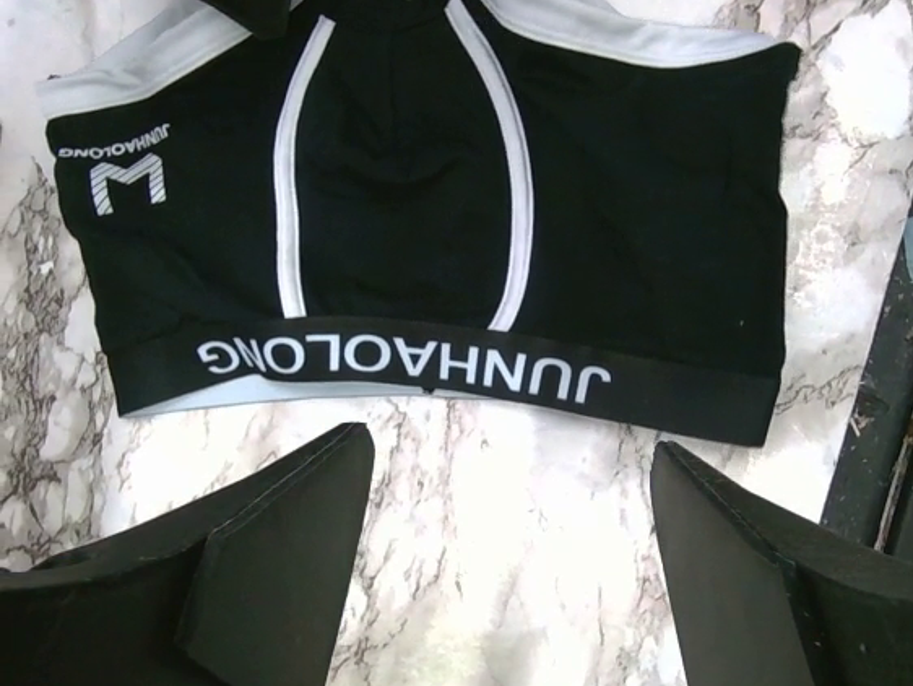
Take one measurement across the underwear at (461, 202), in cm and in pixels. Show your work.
Real size ≈ 35.7 cm
Edge pixels: (57, 184), (784, 218)
Size in the image = √((784 - 57)² + (218 - 184)²) = 728 px
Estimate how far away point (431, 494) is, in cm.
29.7
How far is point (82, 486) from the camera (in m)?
0.325
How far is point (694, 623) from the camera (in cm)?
10.8
